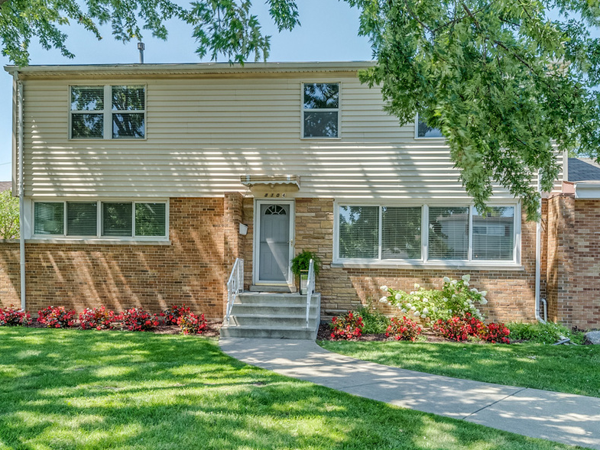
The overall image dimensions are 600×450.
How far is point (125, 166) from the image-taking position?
36.4ft

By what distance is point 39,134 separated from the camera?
11337 millimetres

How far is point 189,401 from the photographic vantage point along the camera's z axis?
4.67 meters

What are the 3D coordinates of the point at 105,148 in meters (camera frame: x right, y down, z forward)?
(-4.44, -1.65, 11.20)

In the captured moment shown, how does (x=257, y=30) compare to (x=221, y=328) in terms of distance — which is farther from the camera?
(x=221, y=328)

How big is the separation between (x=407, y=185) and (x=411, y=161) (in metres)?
0.53

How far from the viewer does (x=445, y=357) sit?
7.15 meters

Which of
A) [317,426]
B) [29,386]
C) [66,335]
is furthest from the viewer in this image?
[66,335]

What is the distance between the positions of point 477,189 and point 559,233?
18.2 ft

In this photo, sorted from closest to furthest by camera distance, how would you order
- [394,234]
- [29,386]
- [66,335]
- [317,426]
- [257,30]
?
1. [317,426]
2. [29,386]
3. [257,30]
4. [66,335]
5. [394,234]

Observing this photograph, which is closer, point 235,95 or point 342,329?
point 342,329

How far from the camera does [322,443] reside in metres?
3.61

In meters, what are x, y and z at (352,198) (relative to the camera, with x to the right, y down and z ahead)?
(1.18, -0.51, 10.61)

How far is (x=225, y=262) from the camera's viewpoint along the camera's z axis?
416 inches

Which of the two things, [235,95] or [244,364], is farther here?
[235,95]

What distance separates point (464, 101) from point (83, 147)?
29.7 feet

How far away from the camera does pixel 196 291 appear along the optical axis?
1063 centimetres

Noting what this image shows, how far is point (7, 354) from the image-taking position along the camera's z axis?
6.94 meters

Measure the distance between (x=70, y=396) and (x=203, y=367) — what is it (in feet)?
6.04

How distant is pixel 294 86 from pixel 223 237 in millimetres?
3704

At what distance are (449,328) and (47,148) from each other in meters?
9.79

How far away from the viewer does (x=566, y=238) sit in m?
9.92

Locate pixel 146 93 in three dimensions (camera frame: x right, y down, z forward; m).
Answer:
(-3.49, -2.88, 11.28)
